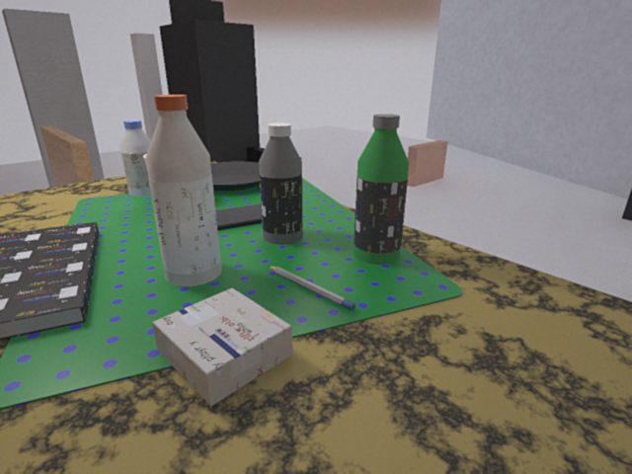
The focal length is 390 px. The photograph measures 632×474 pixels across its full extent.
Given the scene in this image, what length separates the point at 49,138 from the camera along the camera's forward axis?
214.3cm

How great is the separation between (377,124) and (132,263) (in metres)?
0.339

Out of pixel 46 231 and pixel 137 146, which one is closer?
pixel 46 231

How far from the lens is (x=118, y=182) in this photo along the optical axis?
2.760 feet

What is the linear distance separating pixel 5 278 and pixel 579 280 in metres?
2.084

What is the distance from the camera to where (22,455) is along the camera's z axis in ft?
0.812

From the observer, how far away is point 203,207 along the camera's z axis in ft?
1.358

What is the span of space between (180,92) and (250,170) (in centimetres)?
169.9

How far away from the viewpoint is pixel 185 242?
1.362 feet

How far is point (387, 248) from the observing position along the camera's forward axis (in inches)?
18.84

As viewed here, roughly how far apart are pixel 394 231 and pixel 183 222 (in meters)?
0.242

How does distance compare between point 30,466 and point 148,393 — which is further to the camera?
point 148,393

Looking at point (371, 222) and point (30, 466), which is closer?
point (30, 466)

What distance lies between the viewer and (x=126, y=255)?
508 millimetres

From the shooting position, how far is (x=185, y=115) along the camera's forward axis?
1.290ft

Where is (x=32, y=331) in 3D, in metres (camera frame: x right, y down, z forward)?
(-0.260, 0.086, 0.359)

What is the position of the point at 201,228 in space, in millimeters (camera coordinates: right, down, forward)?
(-122, -9, 419)
